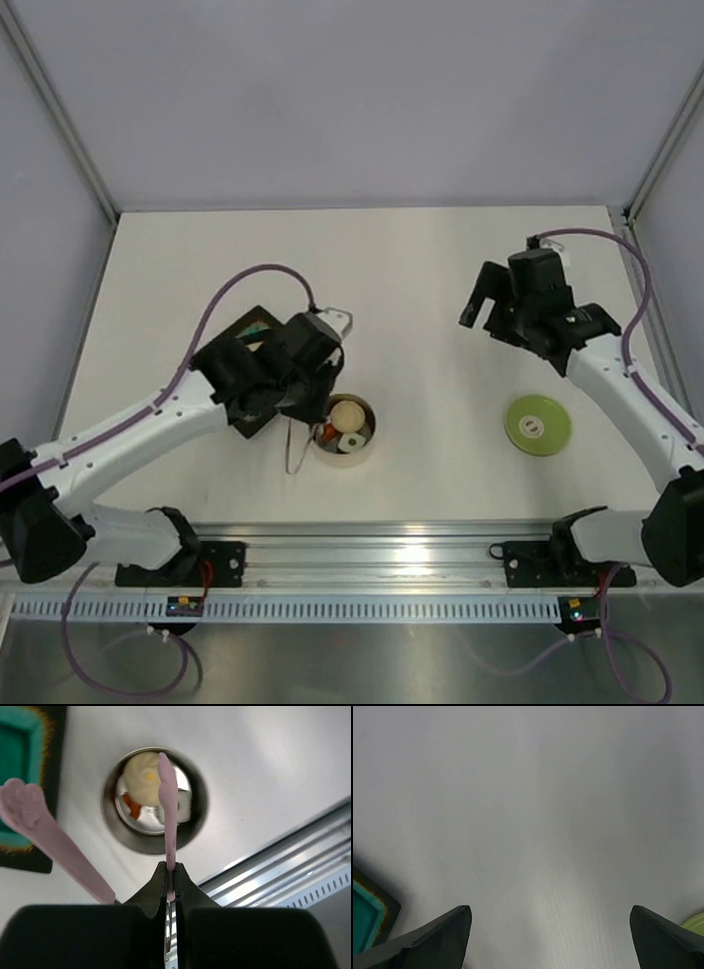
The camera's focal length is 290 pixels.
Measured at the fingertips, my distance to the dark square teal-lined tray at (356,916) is 40.0 cm.
